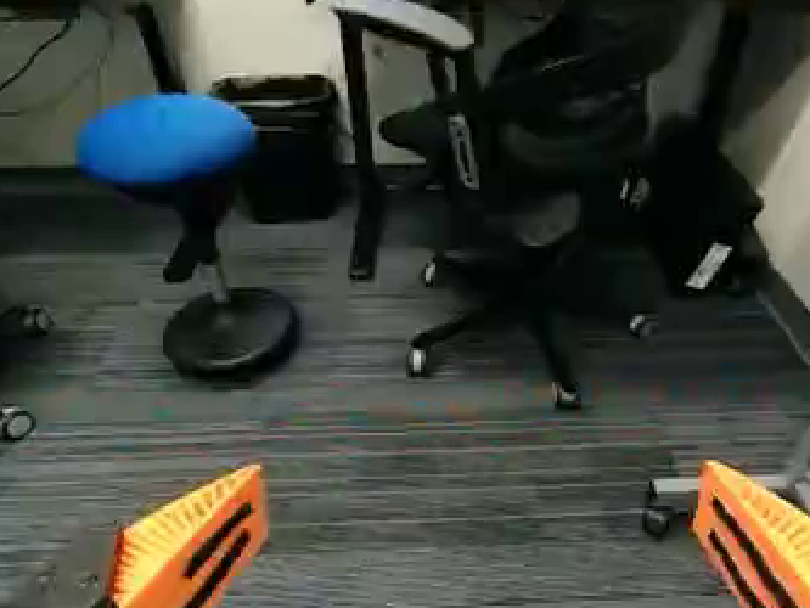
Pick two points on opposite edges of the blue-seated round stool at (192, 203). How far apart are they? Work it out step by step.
Real span ~ 60.1 cm
Edges: (144, 98), (267, 365)
Apparent span = sqrt((267 - 144)**2 + (365 - 98)**2) = 294 px
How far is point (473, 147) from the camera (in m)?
1.012
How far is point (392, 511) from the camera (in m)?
1.128
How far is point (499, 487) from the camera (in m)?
1.173
